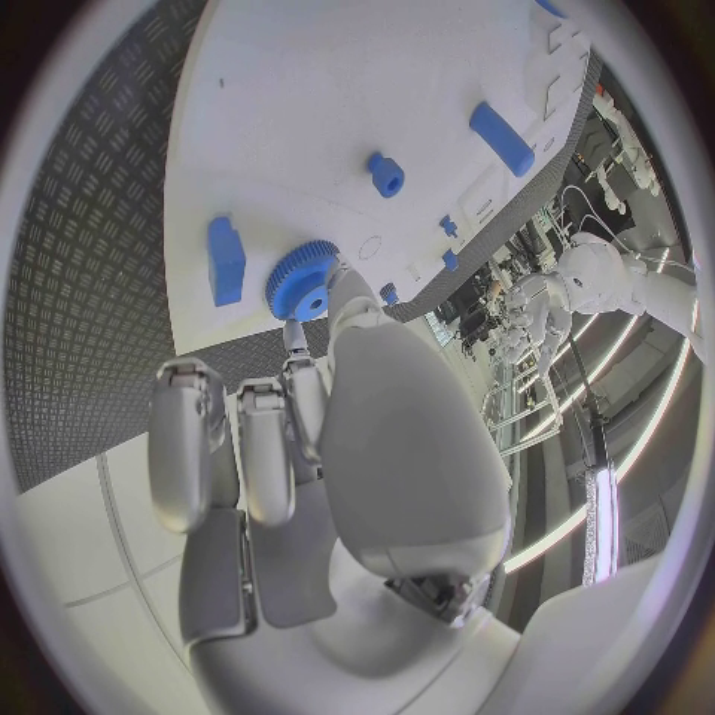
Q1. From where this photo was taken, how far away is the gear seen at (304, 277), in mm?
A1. Around 121 millimetres.

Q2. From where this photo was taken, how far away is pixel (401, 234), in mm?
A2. Around 171 millimetres.

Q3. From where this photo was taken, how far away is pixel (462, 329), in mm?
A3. Around 1802 millimetres.

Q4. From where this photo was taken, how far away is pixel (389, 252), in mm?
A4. Around 189 millimetres.

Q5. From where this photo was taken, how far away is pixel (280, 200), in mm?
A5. Around 81 millimetres.

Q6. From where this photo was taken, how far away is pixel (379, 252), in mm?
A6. Around 177 millimetres.

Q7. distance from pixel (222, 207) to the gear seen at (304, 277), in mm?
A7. Around 61 millimetres.

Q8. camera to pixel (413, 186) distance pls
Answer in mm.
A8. Around 121 millimetres.

